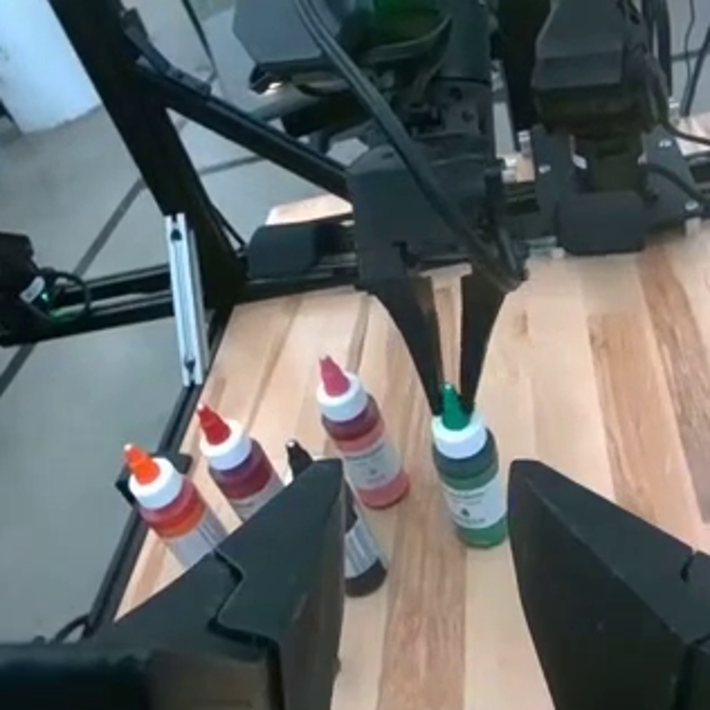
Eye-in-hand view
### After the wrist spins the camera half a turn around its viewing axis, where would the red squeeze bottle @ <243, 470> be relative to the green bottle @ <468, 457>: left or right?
right

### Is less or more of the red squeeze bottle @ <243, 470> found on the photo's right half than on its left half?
less

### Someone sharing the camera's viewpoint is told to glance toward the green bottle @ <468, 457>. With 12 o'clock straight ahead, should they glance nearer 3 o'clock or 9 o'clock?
3 o'clock

